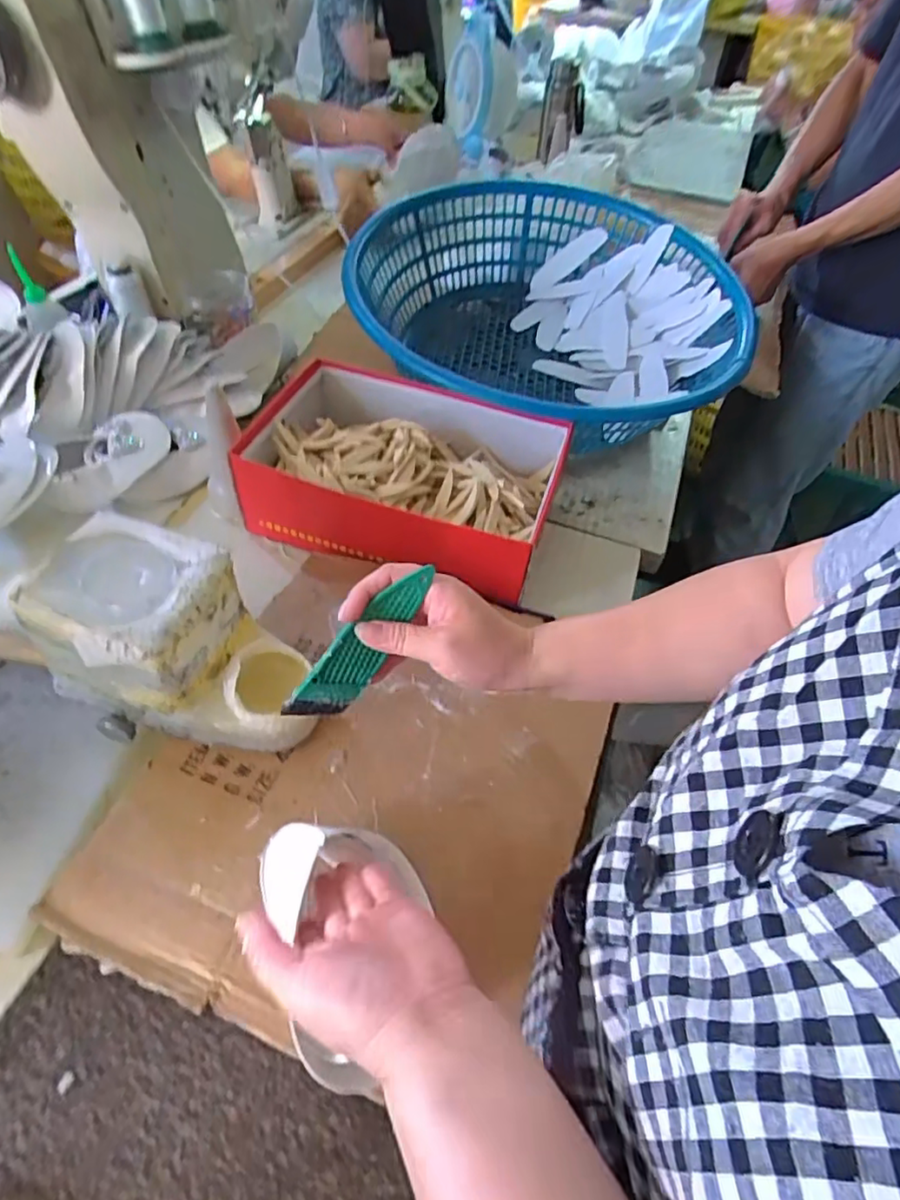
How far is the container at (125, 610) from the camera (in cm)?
45.9
